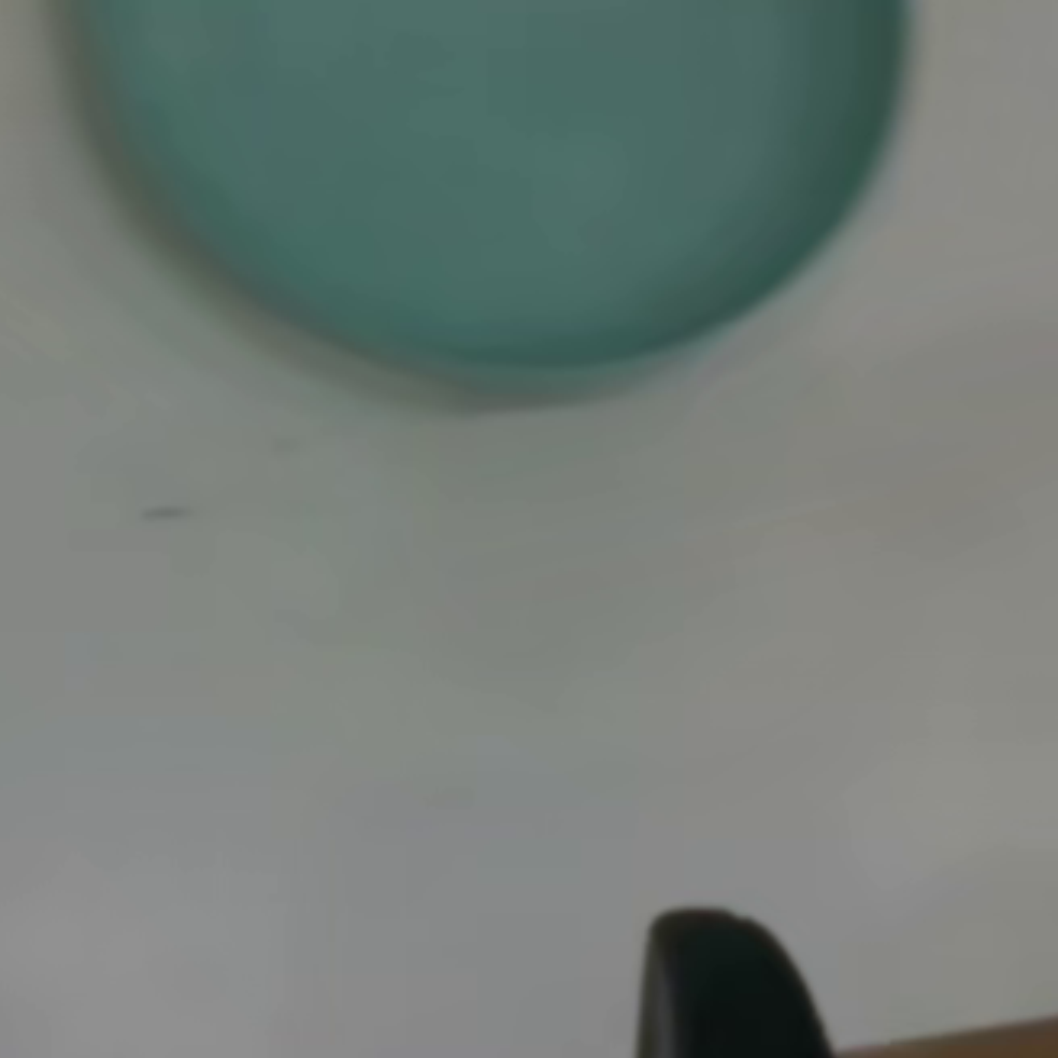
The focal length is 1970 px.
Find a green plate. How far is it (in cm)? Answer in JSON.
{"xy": [495, 85], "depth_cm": 46.7}
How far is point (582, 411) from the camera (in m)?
0.45
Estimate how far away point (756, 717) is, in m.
0.44
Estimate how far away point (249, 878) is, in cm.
41.2
